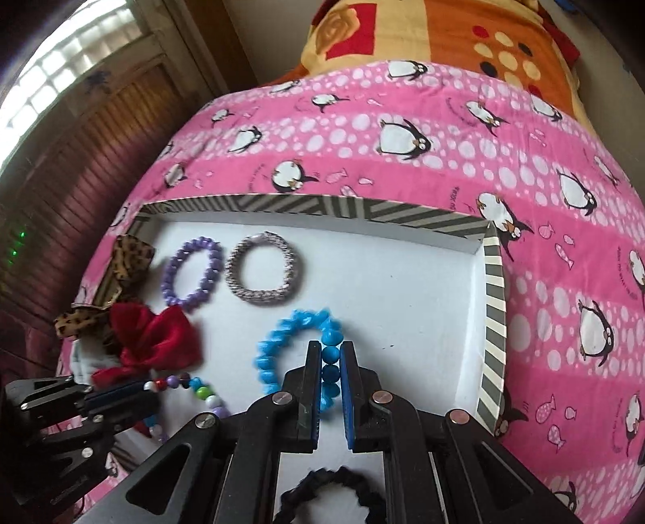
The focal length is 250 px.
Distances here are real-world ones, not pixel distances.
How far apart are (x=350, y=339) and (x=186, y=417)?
0.13 metres

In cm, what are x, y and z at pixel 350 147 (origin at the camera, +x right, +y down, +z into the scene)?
(2.6, -13.5, 21.5)

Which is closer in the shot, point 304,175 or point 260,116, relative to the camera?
point 304,175

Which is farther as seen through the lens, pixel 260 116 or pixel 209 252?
pixel 260 116

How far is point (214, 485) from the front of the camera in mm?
47

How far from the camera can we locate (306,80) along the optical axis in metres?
0.28

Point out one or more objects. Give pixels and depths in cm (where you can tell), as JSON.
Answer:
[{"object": "purple bead bracelet", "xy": [193, 277]}, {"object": "blue bead bracelet", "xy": [281, 334]}, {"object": "black scrunchie", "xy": [334, 491], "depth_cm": 10.5}, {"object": "red bow", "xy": [155, 338], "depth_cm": 15.1}, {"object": "orange patterned blanket", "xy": [443, 36]}, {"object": "multicoloured bead bracelet", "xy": [203, 391]}]

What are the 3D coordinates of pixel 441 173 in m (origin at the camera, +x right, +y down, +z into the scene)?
(0.102, -0.098, 0.184)

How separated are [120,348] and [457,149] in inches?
13.74

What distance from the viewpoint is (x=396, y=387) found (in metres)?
0.13

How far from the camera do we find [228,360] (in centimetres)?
15.4

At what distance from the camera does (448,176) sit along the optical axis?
0.595ft

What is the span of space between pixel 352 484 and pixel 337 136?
0.28 metres

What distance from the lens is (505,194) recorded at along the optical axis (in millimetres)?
161

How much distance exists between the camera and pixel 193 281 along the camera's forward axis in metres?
0.19

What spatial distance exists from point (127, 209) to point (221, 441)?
0.38 metres

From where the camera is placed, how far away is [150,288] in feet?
0.66

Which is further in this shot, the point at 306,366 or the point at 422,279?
the point at 422,279
